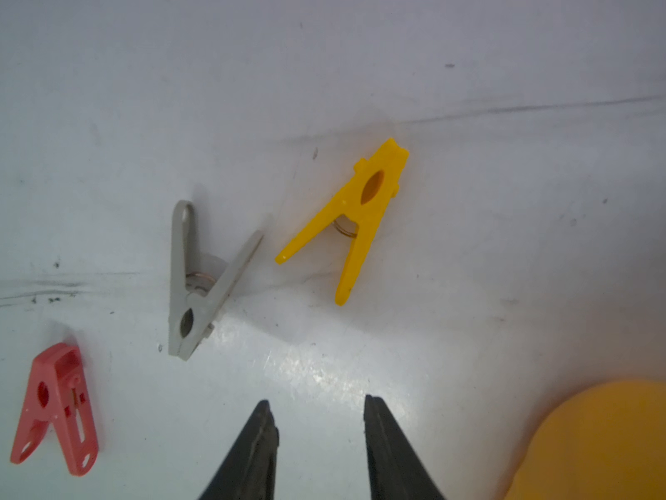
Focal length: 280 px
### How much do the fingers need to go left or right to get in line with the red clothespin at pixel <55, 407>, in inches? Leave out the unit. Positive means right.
-4.1

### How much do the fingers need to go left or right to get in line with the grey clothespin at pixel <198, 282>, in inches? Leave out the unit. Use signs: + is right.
-1.7

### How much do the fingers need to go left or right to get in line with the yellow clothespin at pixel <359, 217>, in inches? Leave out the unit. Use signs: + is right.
0.7

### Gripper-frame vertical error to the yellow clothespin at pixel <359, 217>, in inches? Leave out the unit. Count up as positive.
2.1

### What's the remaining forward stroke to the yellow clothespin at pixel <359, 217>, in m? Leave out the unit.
0.028

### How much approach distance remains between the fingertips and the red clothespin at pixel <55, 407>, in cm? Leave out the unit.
1.2

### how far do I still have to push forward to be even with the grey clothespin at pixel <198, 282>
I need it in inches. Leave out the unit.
1.2

